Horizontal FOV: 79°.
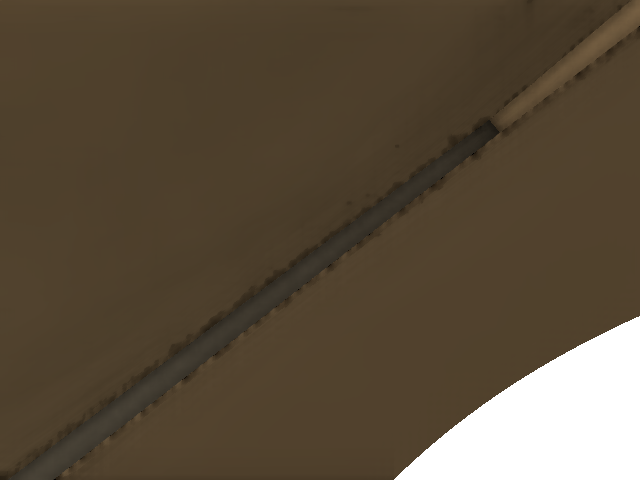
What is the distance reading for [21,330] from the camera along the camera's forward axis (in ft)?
0.68

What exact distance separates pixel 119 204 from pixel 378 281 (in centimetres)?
12.6

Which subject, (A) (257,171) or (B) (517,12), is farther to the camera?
(B) (517,12)

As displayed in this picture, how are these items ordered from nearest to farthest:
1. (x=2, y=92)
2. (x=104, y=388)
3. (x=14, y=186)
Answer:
1. (x=2, y=92)
2. (x=14, y=186)
3. (x=104, y=388)

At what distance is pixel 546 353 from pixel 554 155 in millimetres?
61

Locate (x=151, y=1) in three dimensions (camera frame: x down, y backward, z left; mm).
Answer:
(-54, -88, 38)

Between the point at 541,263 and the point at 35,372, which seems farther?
the point at 35,372

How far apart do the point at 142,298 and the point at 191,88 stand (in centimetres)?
24.5

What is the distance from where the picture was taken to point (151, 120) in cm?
12.6

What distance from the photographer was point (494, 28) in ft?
1.09

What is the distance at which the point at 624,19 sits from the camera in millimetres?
1268

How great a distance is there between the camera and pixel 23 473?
112.3 cm

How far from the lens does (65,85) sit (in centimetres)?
9.2

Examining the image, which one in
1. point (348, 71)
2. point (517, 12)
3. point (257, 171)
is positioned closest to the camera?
point (348, 71)

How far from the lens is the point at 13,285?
0.521 feet

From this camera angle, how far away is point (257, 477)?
28mm

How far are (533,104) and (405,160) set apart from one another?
1191 mm

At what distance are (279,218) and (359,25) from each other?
0.908 ft

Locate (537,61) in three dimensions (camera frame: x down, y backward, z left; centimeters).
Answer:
(-40.3, -88.3, -49.1)

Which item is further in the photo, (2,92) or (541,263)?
(2,92)

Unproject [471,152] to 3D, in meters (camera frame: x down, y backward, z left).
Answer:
(-0.403, -1.803, -0.698)

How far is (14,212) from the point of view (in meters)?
0.12

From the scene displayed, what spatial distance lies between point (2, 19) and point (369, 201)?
3.710ft
